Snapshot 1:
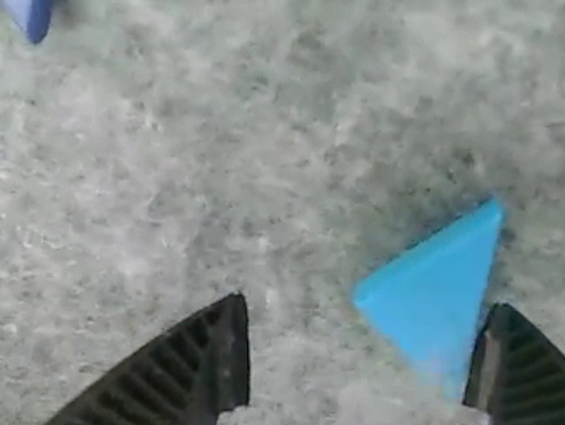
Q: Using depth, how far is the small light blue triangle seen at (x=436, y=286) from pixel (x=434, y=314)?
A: 7 millimeters
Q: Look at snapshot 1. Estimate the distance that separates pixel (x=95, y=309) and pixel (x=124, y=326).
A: 7 millimeters
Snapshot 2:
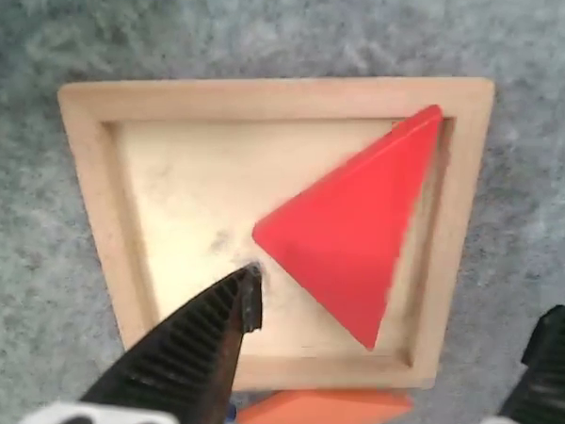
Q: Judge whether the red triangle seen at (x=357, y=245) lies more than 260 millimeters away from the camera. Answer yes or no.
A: no
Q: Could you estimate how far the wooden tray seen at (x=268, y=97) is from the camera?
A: 126 millimeters
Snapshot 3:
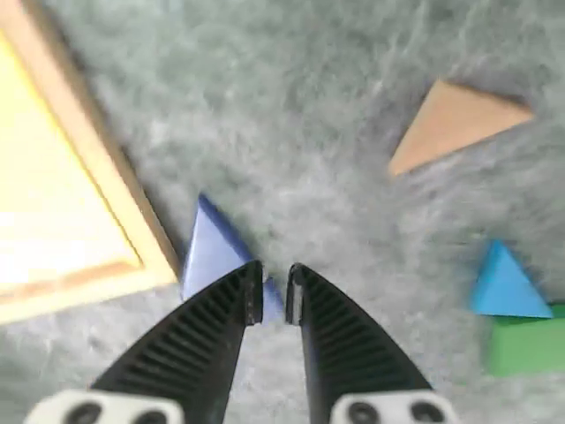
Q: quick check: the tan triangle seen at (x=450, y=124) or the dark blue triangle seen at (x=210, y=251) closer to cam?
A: the tan triangle
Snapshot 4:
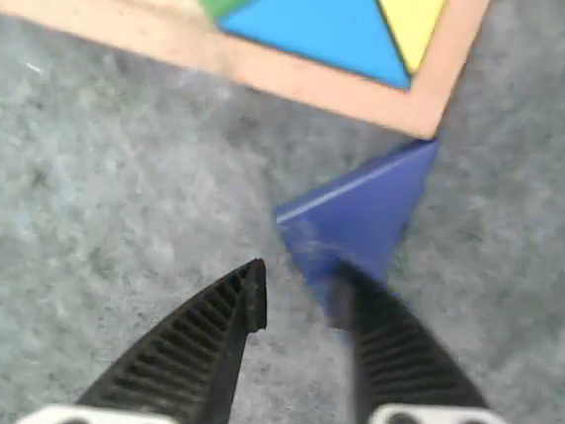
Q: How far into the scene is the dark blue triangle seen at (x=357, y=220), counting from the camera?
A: 122 millimeters
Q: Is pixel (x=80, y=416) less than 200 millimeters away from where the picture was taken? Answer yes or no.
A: yes
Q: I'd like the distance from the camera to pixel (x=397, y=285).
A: 139 millimeters
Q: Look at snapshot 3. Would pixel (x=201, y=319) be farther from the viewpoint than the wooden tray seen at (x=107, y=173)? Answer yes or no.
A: no
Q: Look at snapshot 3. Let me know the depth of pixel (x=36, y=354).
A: 206 millimeters
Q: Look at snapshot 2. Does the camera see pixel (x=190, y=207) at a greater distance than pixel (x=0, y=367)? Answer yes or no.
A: no
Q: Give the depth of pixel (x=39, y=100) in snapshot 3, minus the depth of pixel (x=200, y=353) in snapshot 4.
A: 36 millimeters
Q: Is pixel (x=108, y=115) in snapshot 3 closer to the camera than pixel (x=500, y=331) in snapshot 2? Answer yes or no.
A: yes
